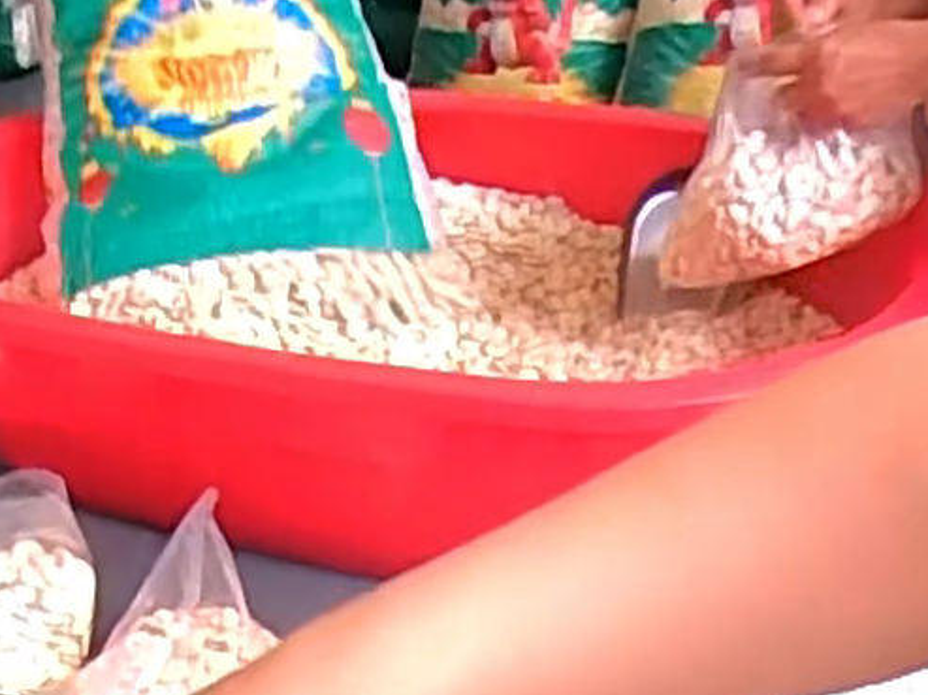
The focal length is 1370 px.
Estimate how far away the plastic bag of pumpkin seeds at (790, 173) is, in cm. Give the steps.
Edges: (755, 62), (668, 287)
Physical size ≈ 18.2 cm
Apparent size = √((755 − 668)² + (287 − 62)²) = 241 px
Distance = focal length × physical size / apparent size = 1370 × 18.2 / 241 = 103.5 cm
